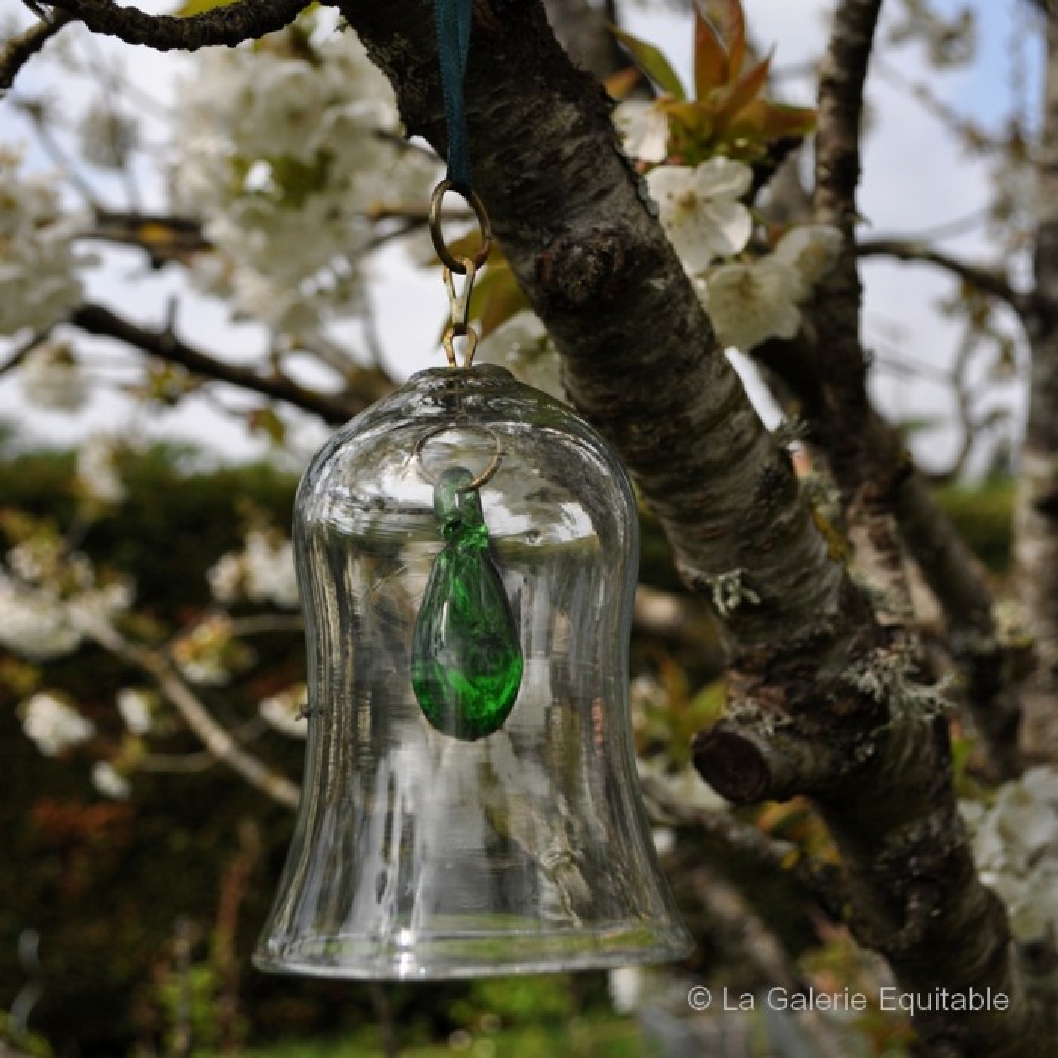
Prompt: What is the Euclidean distance between the brass ring at (440, 233) and the green glass clapper at (466, 624)? Answer in centimeters.
Response: 8.8 cm

Prompt: How far should the jaws open to grab the green glass clapper? Answer in centimeters.
Response: 2.0 cm

Prompt: Could you estimate how far the green glass clapper is from the camera? Answer in centimeters.
Response: 41.9 cm

Prompt: Guess how far the brass ring at (440, 233) is from the lens. Answer in centimeters.
Response: 44.2 cm

